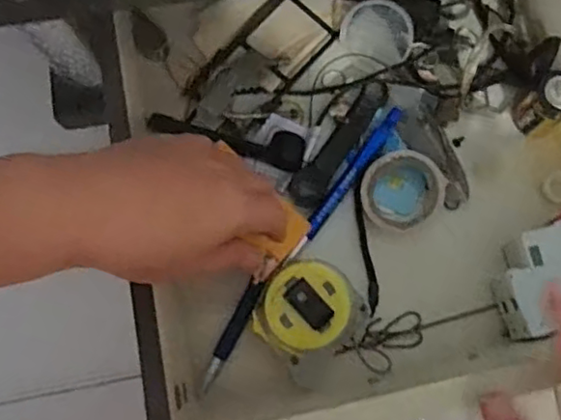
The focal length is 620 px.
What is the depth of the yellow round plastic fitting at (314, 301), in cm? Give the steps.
Opposite edges: (251, 319), (362, 319)
Physical span parallel to the image plane ≈ 7.3 cm
Span in the image = 362 − 251 = 111 px
Depth = focal length × physical span ÷ span in the image = 620 × 7.3 ÷ 111 = 40.8 cm
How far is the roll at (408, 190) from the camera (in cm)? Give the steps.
Opposite edges: (360, 187), (445, 187)
Physical span parallel to the image plane ≈ 6.0 cm
Span in the image = 445 − 360 = 85 px
Depth = focal length × physical span ÷ span in the image = 620 × 6.0 ÷ 85 = 43.8 cm
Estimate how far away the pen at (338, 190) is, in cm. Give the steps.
Opposite edges: (400, 109), (293, 256)
Physical span parallel to the image plane ≈ 13.0 cm
Span in the image = √((400 − 293)² + (256 − 109)²) = 182 px
Depth = focal length × physical span ÷ span in the image = 620 × 13.0 ÷ 182 = 44.3 cm
